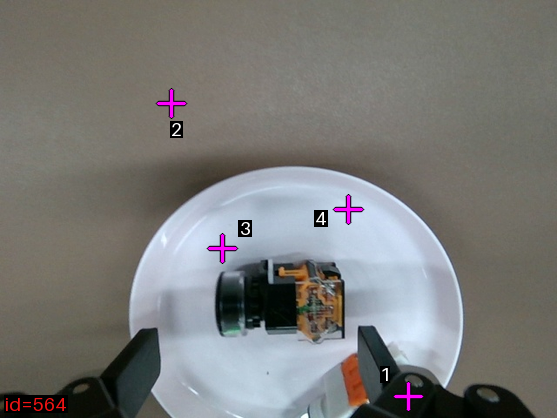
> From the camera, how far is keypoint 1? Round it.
10 cm from the camera.
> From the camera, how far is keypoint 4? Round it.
Keypoint 4 sits about 19 cm away.
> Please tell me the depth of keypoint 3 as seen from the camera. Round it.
Its depth is about 19 cm.
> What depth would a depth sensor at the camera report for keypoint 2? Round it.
It's 18 cm away.
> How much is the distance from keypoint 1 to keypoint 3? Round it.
Close to 13 cm.
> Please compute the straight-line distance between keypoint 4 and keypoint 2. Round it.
That's roughly 11 cm.
